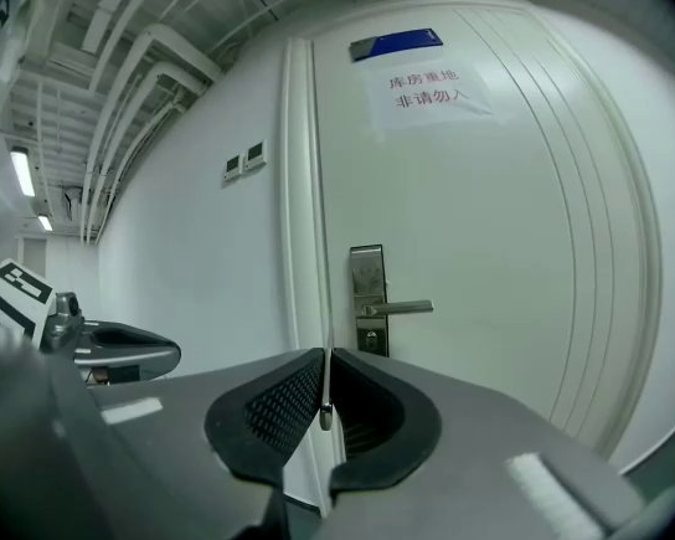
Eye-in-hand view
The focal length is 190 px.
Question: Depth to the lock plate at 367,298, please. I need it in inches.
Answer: approximately 14.9 in

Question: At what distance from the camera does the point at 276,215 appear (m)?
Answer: approximately 0.475 m

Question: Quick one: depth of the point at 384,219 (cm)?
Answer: approximately 37.4 cm

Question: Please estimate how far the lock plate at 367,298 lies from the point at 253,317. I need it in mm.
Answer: approximately 339 mm

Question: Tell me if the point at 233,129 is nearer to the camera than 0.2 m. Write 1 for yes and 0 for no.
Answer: 0

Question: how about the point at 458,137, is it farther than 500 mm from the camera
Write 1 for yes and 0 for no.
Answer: 0

